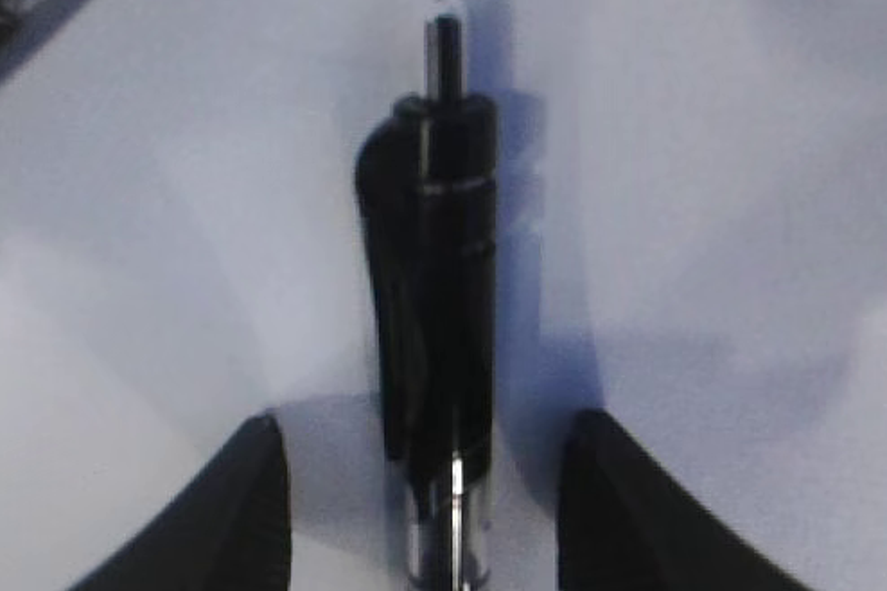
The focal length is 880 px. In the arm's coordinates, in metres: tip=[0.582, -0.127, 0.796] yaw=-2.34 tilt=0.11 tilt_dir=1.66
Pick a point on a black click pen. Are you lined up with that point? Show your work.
Black click pen: pixel (433, 397)
Spot straight below the gripper: (419, 440)
Offset right in the picture ≈ 0.002 m
Offset up in the picture ≈ 0.015 m
Picture right, in the arm's axes = (cos(yaw), sin(yaw)) = (cos(-2.34), sin(-2.34)) = (-0.696, -0.718)
Picture up, in the arm's axes = (-sin(yaw), cos(yaw)) = (0.718, -0.696)
Move = offset right × picture right + offset up × picture up = 0.002 × (-0.696, -0.718) + 0.015 × (0.718, -0.696) = (0.009, -0.012) m
Target = tip + move = (0.582, -0.127) + (0.009, -0.012) = (0.591, -0.139) m
Distance to move = √(0.009² + (-0.012)²) = 0.015 m
Lined up (within 0.02 m)? 0.015 < 0.02, so yes
